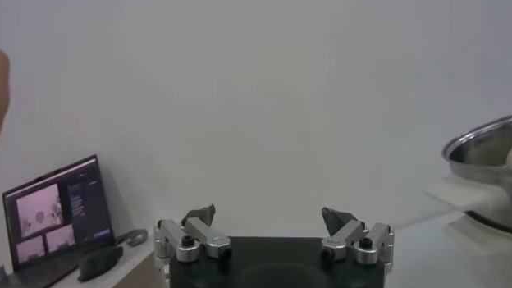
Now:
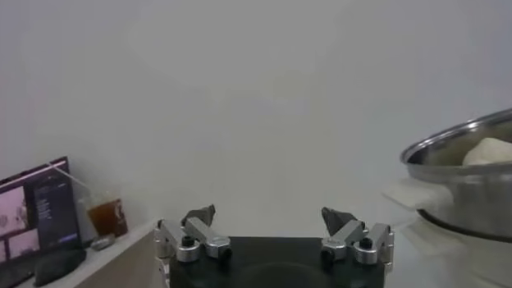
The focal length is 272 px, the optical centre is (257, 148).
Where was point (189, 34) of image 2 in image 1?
[212, 31]
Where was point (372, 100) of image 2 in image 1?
[402, 93]
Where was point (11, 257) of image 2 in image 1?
[50, 251]
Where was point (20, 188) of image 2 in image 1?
[55, 185]
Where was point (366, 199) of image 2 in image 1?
[395, 194]
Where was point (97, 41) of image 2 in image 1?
[121, 40]
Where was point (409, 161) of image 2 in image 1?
[450, 157]
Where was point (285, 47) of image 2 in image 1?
[311, 41]
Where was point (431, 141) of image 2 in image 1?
[472, 135]
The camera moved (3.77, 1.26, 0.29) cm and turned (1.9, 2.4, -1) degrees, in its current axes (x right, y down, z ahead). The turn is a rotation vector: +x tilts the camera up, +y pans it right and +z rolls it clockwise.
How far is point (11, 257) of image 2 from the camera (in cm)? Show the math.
In image 1: (50, 251)
Lens distortion: small
Without the rotation = (50, 251) rotated by (-1.9, -2.4, 1) degrees = (26, 261)
Shift in x = 26 - 11 = 15 px
Pixels from centre = 26 - 257 = -231 px
Depth = (focal length · move right - pixels from centre · move ahead) / shift = (272 · 3.77 - (-231) · 0.29) / 15 = (1025.44 - (-66.99)) / 15 = 1092.43 / 15 = 72.8 cm
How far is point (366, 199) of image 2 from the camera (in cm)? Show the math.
In image 1: (395, 194)
Lens distortion: small
Without the rotation = (395, 194) rotated by (-1.9, -2.4, 1) degrees = (381, 205)
Shift in x = 381 - 366 = 15 px
Pixels from centre = 381 - 257 = 124 px
Depth = (focal length · move right - pixels from centre · move ahead) / shift = (272 · 3.77 - 124 · 0.29) / 15 = (1025.44 - 35.96) / 15 = 989.48 / 15 = 66.0 cm
